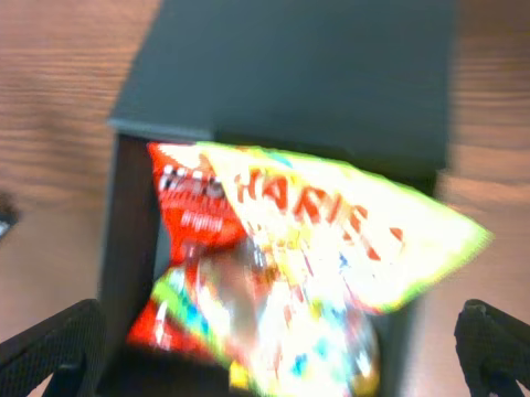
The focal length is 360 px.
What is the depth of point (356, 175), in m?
0.17
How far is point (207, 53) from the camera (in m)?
0.23
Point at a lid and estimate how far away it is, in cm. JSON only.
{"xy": [307, 76], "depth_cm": 21.9}
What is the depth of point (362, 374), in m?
0.22
